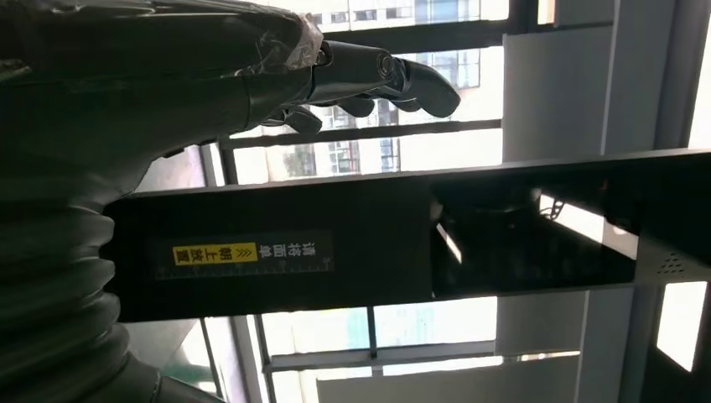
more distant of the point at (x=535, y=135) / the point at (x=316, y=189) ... the point at (x=535, y=135)
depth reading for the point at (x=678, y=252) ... 14.5 in
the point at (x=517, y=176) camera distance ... 14.2 in
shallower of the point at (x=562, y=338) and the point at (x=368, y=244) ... the point at (x=368, y=244)
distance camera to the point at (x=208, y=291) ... 15.6 in
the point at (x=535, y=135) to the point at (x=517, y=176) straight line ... 83.5 in
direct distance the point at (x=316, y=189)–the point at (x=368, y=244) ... 3.1 in
